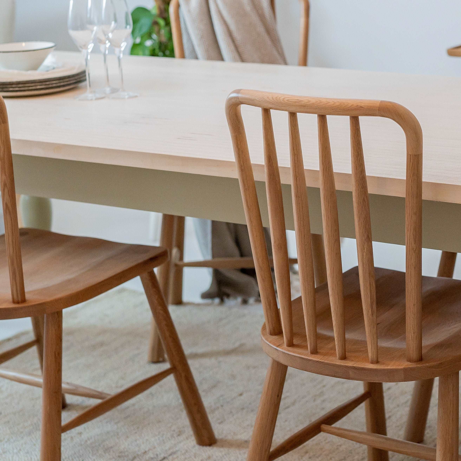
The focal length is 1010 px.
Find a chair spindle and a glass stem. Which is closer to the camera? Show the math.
Chair spindle: at (364, 240), depth ≈ 162.9 cm
Glass stem: at (87, 69), depth ≈ 231.4 cm
Comparison: 162.9 < 231.4
Closer to the camera: chair spindle
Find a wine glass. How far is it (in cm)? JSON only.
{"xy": [105, 53], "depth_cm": 232.9}
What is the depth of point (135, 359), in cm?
273.0
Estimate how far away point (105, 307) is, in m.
3.077
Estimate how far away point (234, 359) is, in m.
2.701
